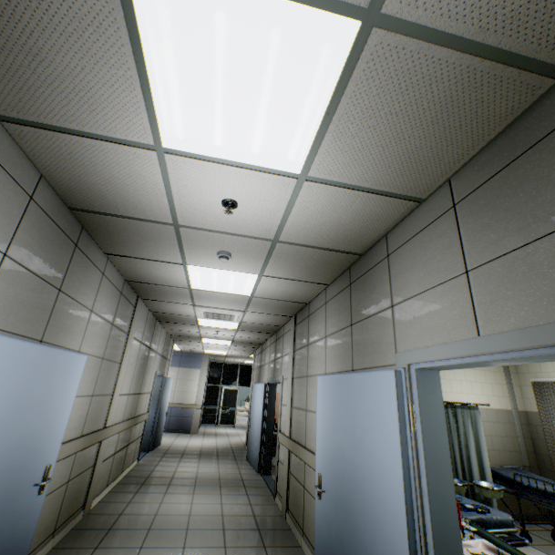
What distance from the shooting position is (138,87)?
1557 mm

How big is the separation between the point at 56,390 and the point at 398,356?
9.82ft

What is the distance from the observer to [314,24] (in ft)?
4.07

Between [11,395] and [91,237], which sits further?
[91,237]

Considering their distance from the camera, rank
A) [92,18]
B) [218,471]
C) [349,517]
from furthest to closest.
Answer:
[218,471] > [349,517] > [92,18]

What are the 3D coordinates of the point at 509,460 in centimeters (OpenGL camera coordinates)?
(450, -355, -573)

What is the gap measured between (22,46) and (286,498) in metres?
5.88

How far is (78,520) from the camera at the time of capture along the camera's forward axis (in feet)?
13.1

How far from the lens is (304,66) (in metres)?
1.41

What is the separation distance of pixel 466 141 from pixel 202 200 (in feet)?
6.26

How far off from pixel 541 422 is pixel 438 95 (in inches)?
280

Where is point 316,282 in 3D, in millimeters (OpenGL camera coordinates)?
(540, -63, -4050)

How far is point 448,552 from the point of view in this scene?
1782 millimetres

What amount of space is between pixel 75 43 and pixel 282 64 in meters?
0.99

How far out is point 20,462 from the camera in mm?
2261

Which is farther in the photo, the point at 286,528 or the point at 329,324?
the point at 286,528

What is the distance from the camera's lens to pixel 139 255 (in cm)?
361

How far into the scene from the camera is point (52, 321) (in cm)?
273

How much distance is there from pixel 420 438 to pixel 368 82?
220 cm

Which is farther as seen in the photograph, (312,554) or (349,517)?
(312,554)

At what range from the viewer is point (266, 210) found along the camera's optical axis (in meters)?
2.55

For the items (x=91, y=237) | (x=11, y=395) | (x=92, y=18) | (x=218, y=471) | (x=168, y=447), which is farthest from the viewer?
(x=168, y=447)

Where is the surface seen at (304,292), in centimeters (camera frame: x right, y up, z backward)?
(42, -22, -448)
